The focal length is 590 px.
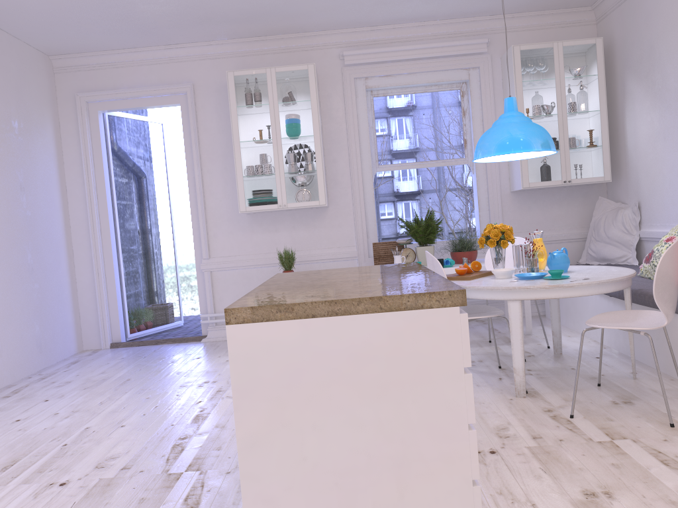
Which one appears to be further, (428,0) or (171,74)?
(171,74)

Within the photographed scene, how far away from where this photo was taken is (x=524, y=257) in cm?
387

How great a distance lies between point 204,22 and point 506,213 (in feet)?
11.0

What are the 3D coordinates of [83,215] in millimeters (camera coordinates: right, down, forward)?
(-2563, -381, 5880)

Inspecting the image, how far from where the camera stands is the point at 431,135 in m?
5.92

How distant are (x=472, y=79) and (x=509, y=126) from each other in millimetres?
2121

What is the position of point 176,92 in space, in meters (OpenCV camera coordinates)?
(-1.60, -1.59, 5.79)

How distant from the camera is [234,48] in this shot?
576 centimetres

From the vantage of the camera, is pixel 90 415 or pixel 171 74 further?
pixel 171 74

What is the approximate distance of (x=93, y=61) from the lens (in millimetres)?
5788

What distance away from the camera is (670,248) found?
2.73 meters

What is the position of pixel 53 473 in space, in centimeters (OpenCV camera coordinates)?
(-133, 103, 273)

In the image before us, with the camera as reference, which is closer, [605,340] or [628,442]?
[628,442]

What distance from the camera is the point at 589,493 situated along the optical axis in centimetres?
212

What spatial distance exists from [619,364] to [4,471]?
3569 millimetres

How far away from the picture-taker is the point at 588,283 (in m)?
3.14

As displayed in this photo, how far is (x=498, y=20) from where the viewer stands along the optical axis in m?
5.67

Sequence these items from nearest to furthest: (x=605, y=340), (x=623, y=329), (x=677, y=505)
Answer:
(x=677, y=505) → (x=623, y=329) → (x=605, y=340)

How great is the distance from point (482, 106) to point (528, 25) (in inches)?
34.9

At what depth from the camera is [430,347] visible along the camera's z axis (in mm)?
1582

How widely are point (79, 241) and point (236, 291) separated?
5.43ft

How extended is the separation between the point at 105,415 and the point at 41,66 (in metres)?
3.67

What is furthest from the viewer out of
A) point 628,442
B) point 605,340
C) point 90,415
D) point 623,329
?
point 605,340
